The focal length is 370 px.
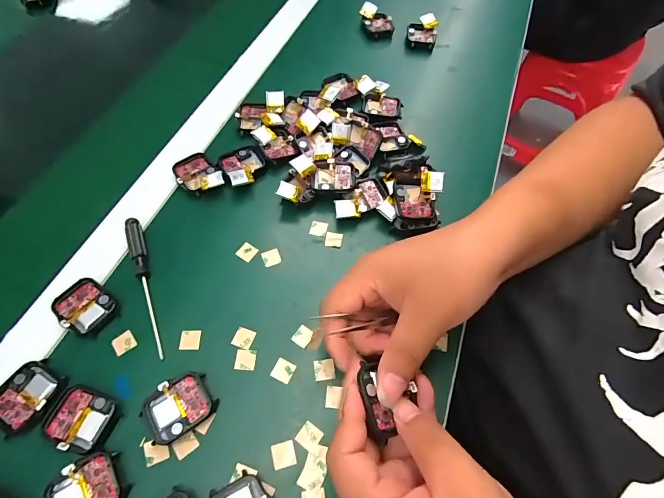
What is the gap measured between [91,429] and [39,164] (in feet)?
2.487

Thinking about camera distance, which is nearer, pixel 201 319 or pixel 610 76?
pixel 201 319

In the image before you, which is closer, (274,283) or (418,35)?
(274,283)

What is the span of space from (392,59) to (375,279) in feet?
2.126

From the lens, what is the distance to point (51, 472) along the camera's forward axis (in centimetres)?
24.0

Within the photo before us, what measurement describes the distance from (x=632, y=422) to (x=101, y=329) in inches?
14.08

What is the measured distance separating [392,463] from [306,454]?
66 mm

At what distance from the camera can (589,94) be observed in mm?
1052

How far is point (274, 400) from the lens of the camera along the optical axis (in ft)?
0.904

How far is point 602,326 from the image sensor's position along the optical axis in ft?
0.747

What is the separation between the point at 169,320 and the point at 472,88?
80.5 centimetres

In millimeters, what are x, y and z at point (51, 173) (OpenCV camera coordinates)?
(-262, -71, 348)

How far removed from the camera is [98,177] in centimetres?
36.8

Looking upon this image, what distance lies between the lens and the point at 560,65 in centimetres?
103.6

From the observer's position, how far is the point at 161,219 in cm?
34.9

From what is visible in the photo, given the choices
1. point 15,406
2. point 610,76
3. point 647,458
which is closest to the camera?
point 647,458

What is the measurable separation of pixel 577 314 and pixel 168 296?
0.307 meters

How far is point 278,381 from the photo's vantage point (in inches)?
11.10

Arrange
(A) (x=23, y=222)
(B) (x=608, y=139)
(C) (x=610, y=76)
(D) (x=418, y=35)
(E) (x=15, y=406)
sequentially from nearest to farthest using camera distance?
(E) (x=15, y=406), (B) (x=608, y=139), (A) (x=23, y=222), (D) (x=418, y=35), (C) (x=610, y=76)

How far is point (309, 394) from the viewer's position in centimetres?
27.8

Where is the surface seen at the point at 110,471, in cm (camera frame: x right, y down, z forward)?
(-14.6, 14.7, 24.5)

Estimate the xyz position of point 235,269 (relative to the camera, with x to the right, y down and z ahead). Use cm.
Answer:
(-8.6, 1.8, 32.8)

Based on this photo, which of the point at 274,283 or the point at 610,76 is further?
the point at 610,76
